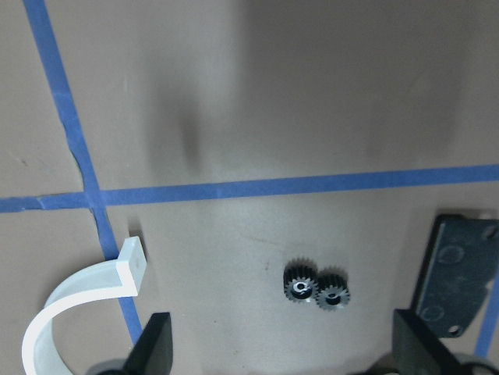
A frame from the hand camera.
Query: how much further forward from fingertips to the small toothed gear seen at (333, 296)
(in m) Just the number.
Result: 0.06
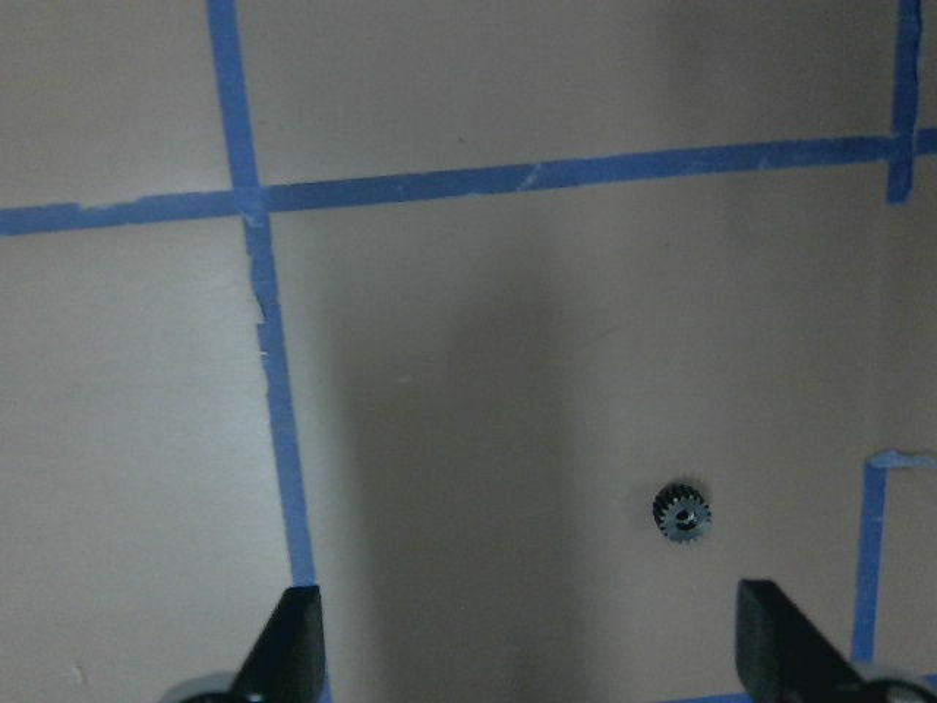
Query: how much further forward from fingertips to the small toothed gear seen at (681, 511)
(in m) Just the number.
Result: 0.12
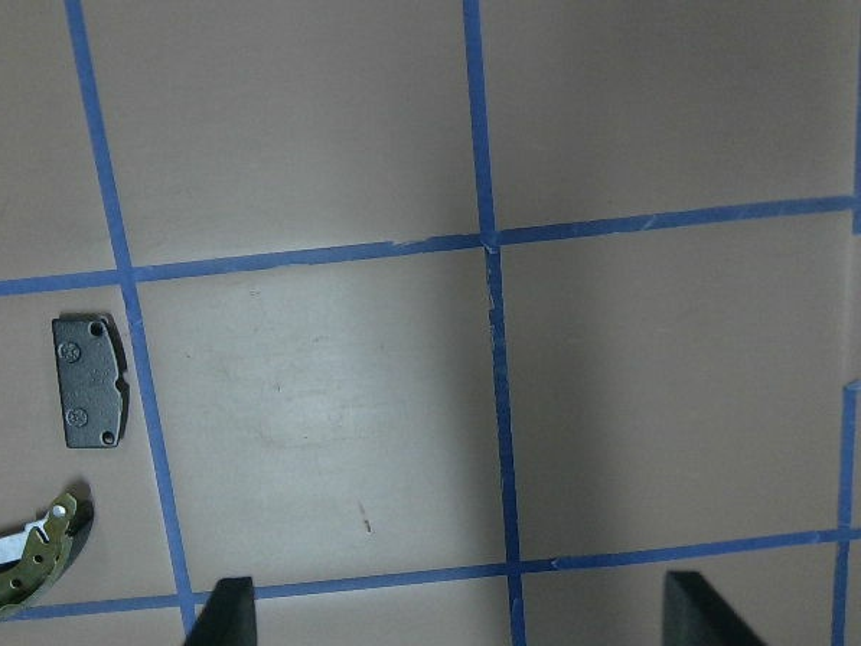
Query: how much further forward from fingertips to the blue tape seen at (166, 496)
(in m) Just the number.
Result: 0.30
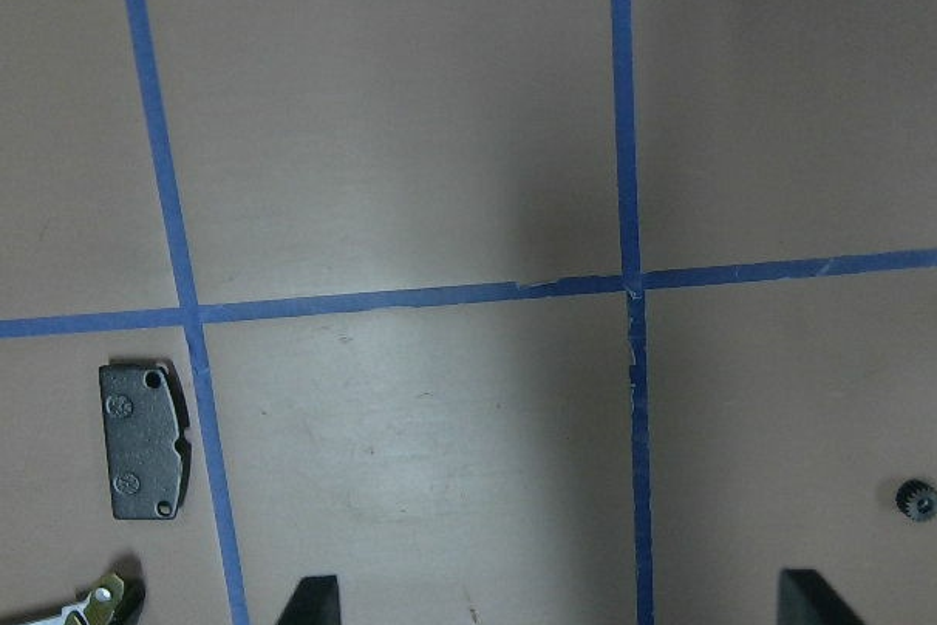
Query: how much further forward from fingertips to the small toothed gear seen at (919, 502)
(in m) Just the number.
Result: 0.25
